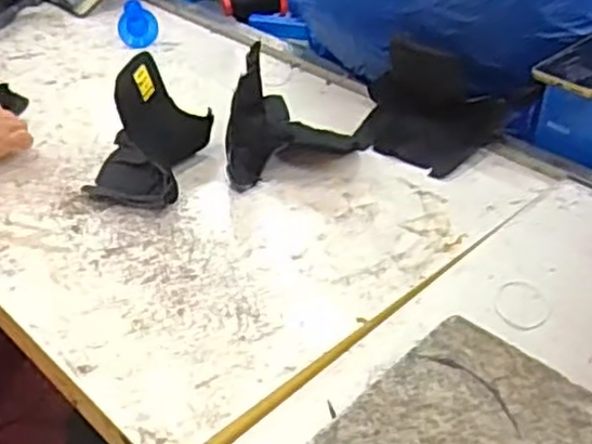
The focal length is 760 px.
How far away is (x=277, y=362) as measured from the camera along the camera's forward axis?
61.7 centimetres

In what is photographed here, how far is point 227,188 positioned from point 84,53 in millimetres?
410

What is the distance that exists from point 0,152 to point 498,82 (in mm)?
562

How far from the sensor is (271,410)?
59.2 cm

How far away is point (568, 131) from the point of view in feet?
2.815

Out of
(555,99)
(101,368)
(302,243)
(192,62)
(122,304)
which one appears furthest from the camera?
(192,62)

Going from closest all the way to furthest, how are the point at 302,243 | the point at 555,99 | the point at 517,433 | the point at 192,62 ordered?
the point at 517,433, the point at 302,243, the point at 555,99, the point at 192,62

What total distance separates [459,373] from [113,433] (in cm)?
26.6

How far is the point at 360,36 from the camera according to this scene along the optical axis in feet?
3.091

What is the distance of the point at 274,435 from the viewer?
57.7 cm

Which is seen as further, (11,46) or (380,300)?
(11,46)

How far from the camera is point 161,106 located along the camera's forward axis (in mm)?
802

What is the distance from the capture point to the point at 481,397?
56.7 cm

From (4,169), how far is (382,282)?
1.430 feet

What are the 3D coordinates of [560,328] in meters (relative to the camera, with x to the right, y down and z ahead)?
(0.222, 0.090, 0.656)

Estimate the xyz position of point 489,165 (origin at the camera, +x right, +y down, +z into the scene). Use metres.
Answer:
(0.214, -0.063, 0.860)

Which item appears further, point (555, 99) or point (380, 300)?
point (555, 99)

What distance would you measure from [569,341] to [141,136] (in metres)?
0.442

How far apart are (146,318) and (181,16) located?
629 mm

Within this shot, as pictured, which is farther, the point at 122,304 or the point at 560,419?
the point at 122,304

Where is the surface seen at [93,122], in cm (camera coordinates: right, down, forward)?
(-25.0, -12.2, 93.2)

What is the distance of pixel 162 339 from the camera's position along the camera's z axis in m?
0.633

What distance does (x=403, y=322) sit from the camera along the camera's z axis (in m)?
0.663
